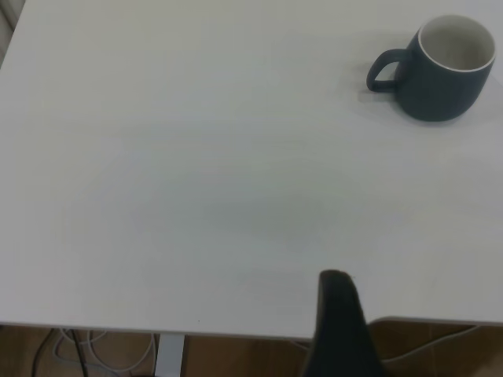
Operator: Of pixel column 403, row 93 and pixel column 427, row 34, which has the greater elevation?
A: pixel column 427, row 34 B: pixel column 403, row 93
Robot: A
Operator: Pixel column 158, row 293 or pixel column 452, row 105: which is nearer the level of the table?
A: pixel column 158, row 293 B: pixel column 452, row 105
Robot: A
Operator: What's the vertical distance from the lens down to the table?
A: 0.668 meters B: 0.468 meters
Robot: B
